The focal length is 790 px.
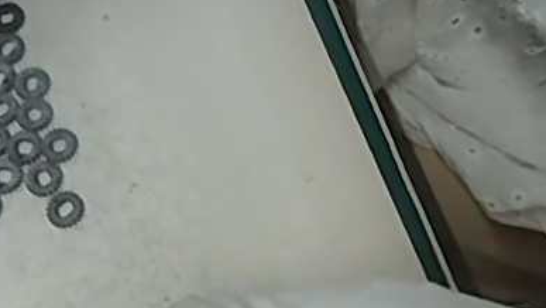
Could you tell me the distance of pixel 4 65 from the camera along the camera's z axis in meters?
0.247

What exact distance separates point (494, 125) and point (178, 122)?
7.80 inches

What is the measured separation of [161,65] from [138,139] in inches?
0.99

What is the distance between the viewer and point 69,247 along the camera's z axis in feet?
0.759

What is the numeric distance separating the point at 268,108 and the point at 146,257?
0.058 m

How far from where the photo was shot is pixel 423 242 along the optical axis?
0.228 meters

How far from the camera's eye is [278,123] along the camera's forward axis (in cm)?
24.2

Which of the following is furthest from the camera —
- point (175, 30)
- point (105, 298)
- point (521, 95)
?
point (521, 95)

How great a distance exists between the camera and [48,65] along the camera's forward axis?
0.812ft

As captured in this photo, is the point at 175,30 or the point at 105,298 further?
the point at 175,30

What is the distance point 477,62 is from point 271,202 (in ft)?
0.652

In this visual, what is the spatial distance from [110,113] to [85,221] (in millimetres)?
34

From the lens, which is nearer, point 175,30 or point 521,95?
point 175,30

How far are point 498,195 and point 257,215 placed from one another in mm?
179

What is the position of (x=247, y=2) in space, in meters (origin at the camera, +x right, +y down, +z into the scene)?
(-0.008, -0.049, 0.256)

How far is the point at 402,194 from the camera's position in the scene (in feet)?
0.770

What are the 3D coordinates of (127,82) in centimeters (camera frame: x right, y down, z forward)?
(-4.5, -2.2, 24.6)

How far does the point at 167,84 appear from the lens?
245 mm

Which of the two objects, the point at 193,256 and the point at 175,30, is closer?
the point at 193,256

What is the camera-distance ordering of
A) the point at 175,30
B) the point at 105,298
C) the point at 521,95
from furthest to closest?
1. the point at 521,95
2. the point at 175,30
3. the point at 105,298

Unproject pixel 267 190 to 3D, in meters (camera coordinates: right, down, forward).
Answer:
(-0.002, 0.011, 0.235)

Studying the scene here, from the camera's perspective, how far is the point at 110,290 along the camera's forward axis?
22.8 cm

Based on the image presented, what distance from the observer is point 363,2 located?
380mm
